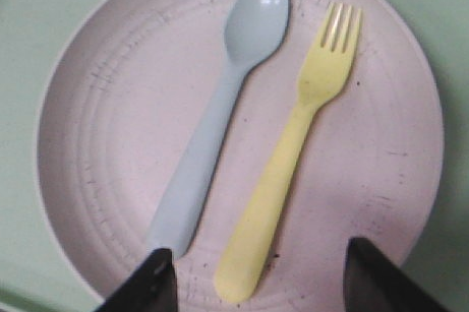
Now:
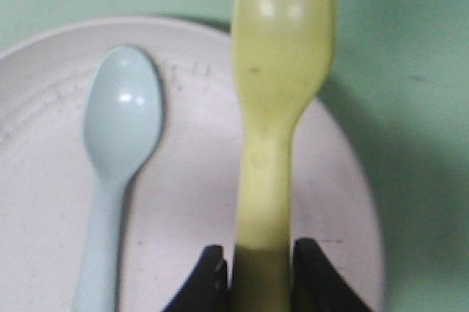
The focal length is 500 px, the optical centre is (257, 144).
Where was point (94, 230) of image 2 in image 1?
[213, 101]
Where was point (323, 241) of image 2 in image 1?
[390, 153]
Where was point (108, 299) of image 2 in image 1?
[212, 152]
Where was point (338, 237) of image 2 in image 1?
[401, 148]
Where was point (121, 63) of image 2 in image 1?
out of view
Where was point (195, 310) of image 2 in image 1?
on the gripper
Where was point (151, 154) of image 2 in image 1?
[269, 57]
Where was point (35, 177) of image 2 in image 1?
[177, 55]
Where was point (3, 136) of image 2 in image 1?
[163, 19]
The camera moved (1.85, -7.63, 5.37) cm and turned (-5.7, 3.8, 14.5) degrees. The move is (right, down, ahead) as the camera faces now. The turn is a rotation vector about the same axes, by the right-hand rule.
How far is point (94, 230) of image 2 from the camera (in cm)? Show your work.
Match in image 1: (213, 101)
Lens distortion: small
Corrected for the turn = (213, 101) rotated by (5.7, -3.8, -14.5) degrees = (163, 67)
Parallax in y = 67 − 230 = -163 px
Pixels from centre = 67 − 144 = -77 px
Depth = (focal length × move down − pixels from centre × move ahead) / parallax = (500 × (-7.63) − (-77) × 5.37) / (-163) = (-3815 − (-413.49)) / (-163) = -3401.51 / (-163) = 20.9 cm
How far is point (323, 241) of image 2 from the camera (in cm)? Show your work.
Match in image 1: (390, 153)
Lens distortion: small
Corrected for the turn = (390, 153) rotated by (5.7, -3.8, -14.5) degrees = (348, 75)
Parallax in y = 75 − 241 = -166 px
Pixels from centre = 75 − 144 = -69 px
Depth = (focal length × move down − pixels from centre × move ahead) / parallax = (500 × (-7.63) − (-69) × 5.37) / (-166) = (-3815 − (-370.53)) / (-166) = -3444.47 / (-166) = 20.7 cm
